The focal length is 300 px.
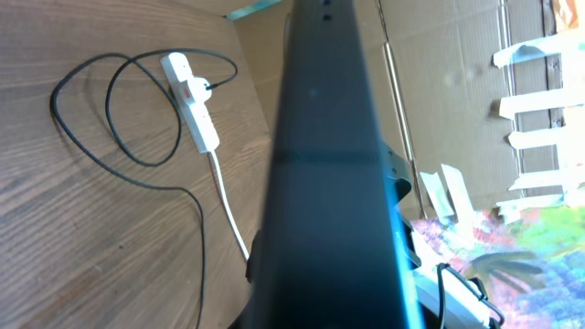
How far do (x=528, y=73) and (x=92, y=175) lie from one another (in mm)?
1074

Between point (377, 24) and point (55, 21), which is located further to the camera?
point (377, 24)

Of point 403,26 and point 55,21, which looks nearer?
point 55,21

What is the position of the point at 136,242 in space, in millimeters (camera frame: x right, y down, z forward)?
(-231, 115, 436)

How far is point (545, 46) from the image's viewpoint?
0.807m

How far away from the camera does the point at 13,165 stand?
12.35 inches

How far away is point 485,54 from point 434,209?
510mm

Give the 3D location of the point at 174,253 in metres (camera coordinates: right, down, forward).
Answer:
(-0.202, 0.150, 0.502)

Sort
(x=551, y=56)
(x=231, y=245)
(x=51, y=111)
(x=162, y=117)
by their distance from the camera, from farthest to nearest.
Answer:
(x=551, y=56) > (x=231, y=245) > (x=162, y=117) > (x=51, y=111)

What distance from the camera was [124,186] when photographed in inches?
17.27

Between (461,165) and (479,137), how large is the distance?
0.103m

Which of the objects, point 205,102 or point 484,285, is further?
point 484,285

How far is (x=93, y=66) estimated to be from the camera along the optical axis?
0.432 m

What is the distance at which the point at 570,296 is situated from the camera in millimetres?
1015

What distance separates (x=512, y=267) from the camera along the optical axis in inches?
40.72

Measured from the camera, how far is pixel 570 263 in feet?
3.227

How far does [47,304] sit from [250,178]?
0.552m

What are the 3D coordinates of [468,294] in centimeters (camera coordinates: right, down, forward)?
(23.9, 17.7, 40.1)

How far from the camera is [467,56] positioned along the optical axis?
854mm

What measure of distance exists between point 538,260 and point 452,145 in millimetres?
515

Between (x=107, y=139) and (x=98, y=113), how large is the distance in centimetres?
3.8

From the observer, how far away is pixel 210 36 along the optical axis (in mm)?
794

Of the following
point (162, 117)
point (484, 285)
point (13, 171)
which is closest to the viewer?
point (13, 171)
